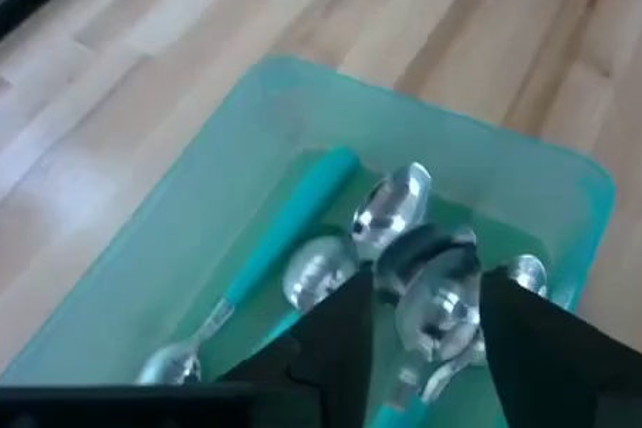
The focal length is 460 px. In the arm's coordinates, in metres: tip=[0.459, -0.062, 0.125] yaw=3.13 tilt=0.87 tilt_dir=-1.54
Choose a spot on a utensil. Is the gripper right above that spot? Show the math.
Utensil: pixel (389, 212)
Spot straight below the gripper: (423, 380)
Error right in the picture ≈ -0.014 m
Error up in the picture ≈ 0.084 m
Picture right, in the arm's axes = (cos(yaw), sin(yaw)) = (cos(3.13), sin(3.13)) = (-1.000, 0.012)
Picture up, in the arm's axes = (-sin(yaw), cos(yaw)) = (-0.012, -1.000)
Move = error right * picture right + error up * picture up = -0.014 * (-1.000, 0.012) + 0.084 * (-0.012, -1.000) = (0.013, -0.084) m
Goal = tip + move = (0.459, -0.062) + (0.013, -0.084) = (0.472, -0.146) m
Length of the move = sqrt(0.013^2 + (-0.084)^2) = 0.085 m
Lined up (within 0.02 m)? 0.085 >= 0.02, so no
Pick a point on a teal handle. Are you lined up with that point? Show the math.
Teal handle: pixel (333, 169)
Spot straight below the gripper: (423, 380)
Error right in the picture ≈ -0.047 m
Error up in the picture ≈ 0.117 m
Picture right, in the arm's axes = (cos(yaw), sin(yaw)) = (cos(3.13), sin(3.13)) = (-1.000, 0.012)
Picture up, in the arm's axes = (-sin(yaw), cos(yaw)) = (-0.012, -1.000)
Move = error right * picture right + error up * picture up = -0.047 * (-1.000, 0.012) + 0.117 * (-0.012, -1.000) = (0.046, -0.118) m
Goal = tip + move = (0.459, -0.062) + (0.046, -0.118) = (0.505, -0.180) m
Length of the move = sqrt(0.046^2 + (-0.118)^2) = 0.127 m
Lined up (within 0.02 m)? 0.127 >= 0.02, so no
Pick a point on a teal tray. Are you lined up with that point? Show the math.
Teal tray: pixel (519, 186)
Spot straight below the gripper: (423, 380)
Error right in the picture ≈ 0.060 m
Error up in the picture ≈ 0.106 m
Picture right, in the arm's axes = (cos(yaw), sin(yaw)) = (cos(3.13), sin(3.13)) = (-1.000, 0.012)
Picture up, in the arm's axes = (-sin(yaw), cos(yaw)) = (-0.012, -1.000)
Move = error right * picture right + error up * picture up = 0.060 * (-1.000, 0.012) + 0.106 * (-0.012, -1.000) = (-0.061, -0.105) m
Goal = tip + move = (0.459, -0.062) + (-0.061, -0.105) = (0.398, -0.167) m
Length of the move = sqrt((-0.061)^2 + (-0.105)^2) = 0.121 m
Lined up (within 0.02 m)? 0.121 >= 0.02, so no
